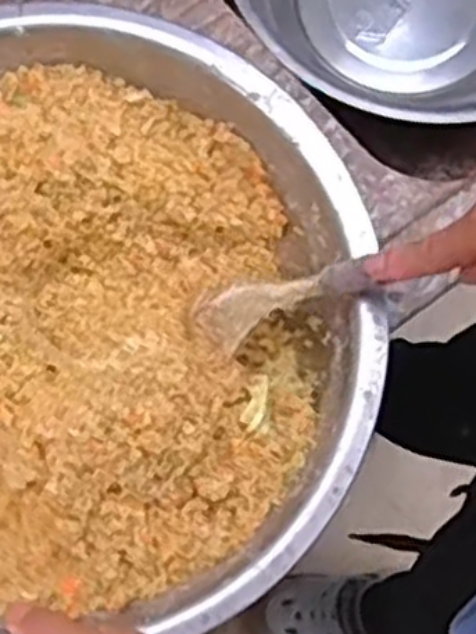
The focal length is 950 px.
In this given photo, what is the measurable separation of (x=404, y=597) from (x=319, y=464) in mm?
727

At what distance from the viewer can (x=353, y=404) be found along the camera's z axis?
546 millimetres

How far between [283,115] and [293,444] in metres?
0.196

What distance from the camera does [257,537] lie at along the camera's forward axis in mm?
540

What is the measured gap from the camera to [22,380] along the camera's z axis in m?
0.563

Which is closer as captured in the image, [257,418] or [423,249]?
[423,249]

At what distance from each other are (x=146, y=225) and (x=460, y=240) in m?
0.226

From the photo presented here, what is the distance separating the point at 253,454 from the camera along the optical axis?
1.818ft

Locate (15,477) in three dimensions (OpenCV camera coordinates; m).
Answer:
(-0.127, 0.092, 0.535)

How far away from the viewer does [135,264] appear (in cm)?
63.6

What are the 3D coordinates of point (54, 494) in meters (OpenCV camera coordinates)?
(-0.102, 0.099, 0.521)

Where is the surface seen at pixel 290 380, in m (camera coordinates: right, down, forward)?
(0.032, 0.039, 0.588)

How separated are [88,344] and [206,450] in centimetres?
12.2

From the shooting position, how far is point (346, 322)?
0.565 m

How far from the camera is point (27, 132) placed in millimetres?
588

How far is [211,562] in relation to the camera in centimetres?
54.9

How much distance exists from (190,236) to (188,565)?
213 mm

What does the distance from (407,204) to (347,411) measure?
20.0 cm

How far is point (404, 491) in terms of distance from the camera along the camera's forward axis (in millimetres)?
1294
